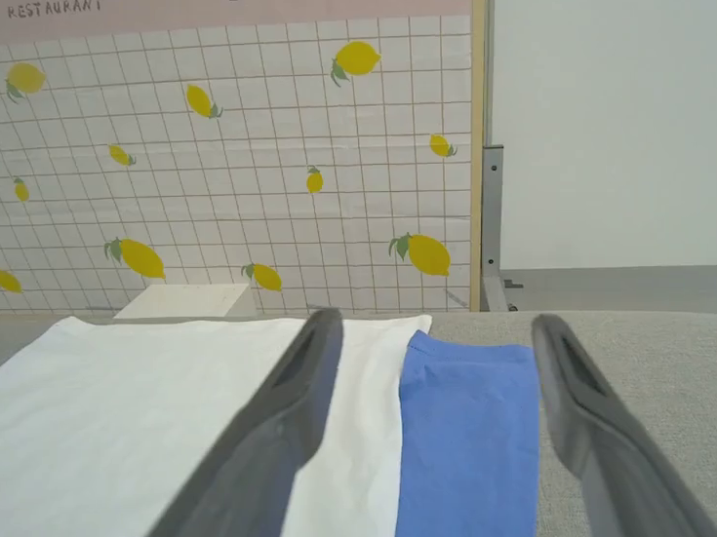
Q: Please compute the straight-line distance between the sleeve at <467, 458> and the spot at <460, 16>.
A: I'd say 27.4 inches.
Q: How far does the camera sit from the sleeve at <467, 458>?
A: Close to 10.9 inches.
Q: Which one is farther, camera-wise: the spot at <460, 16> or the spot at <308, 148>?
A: That would be the spot at <308, 148>.
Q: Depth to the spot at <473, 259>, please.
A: Roughly 36.2 inches from the viewpoint.
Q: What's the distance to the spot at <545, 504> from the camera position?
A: Maybe 9.7 inches.
